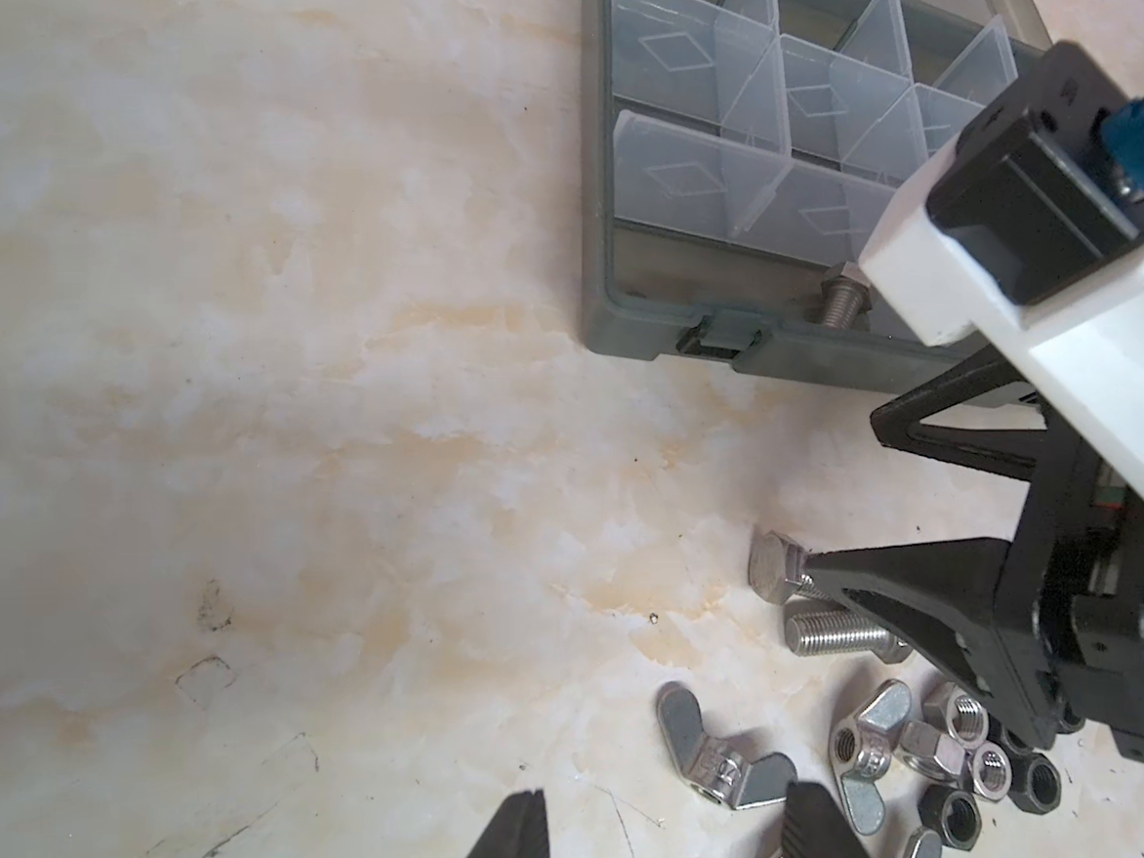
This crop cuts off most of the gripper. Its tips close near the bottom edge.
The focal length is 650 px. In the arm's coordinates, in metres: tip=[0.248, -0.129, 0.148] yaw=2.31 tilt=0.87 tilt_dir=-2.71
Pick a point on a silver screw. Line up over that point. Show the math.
Silver screw: pixel (836, 632)
Where the gripper would land: (510, 768)
Gap right in the picture ≈ 0.124 m
Gap up in the picture ≈ 0.044 m
Picture right, in the arm's axes = (cos(yaw), sin(yaw)) = (cos(2.31), sin(2.31)) = (-0.674, 0.739)
Picture up, in the arm's axes = (-sin(yaw), cos(yaw)) = (-0.739, -0.674)
Move = gap right × picture right + gap up × picture up = 0.124 × (-0.674, 0.739) + 0.044 × (-0.739, -0.674) = (-0.116, 0.062) m
Target = tip + move = (0.248, -0.129) + (-0.116, 0.062) = (0.132, -0.067) m
Length of the move = √((-0.116)² + 0.062²) = 0.132 m
Lined up to begin with (within 0.02 m)? 0.132 ≥ 0.02, so no
